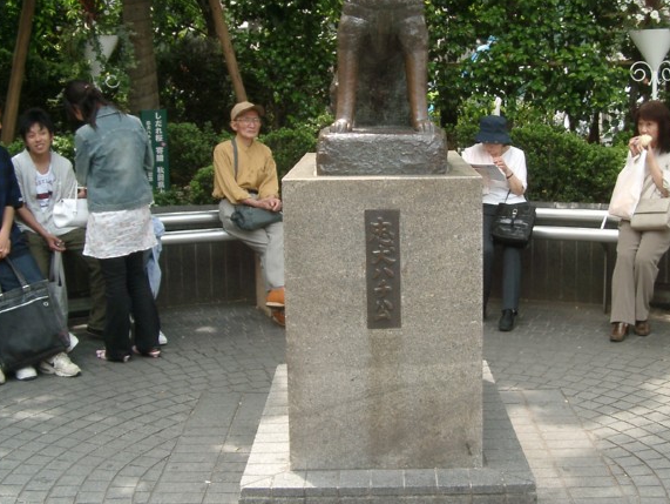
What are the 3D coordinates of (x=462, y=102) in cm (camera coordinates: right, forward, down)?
(141, 1165, -164)

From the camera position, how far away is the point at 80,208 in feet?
24.0

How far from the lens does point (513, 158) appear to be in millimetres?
7717

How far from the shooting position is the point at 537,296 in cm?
823

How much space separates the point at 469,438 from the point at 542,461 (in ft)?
3.32

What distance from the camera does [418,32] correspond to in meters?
4.69

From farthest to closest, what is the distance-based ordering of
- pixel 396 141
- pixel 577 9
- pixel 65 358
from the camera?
pixel 577 9 > pixel 65 358 > pixel 396 141

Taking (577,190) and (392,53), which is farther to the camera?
(577,190)

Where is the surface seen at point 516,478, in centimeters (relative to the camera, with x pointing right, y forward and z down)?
(73, 426, 91)

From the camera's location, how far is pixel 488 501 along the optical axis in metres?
4.23

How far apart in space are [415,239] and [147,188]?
317cm

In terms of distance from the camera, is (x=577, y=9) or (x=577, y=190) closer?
(x=577, y=190)

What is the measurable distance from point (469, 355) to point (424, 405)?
0.28 m

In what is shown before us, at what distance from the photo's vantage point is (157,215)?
8303 mm

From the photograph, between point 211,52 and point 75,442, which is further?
point 211,52

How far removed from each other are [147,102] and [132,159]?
4.36m

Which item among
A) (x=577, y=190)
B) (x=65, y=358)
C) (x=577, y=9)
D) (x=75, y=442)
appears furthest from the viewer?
(x=577, y=9)

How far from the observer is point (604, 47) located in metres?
11.5

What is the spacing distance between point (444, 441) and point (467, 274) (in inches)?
27.9

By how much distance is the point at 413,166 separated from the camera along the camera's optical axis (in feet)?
14.6

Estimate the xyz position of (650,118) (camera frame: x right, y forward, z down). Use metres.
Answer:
(2.19, 7.28, -0.93)

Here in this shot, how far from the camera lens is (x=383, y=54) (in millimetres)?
4831

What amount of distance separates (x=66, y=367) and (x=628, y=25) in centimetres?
751
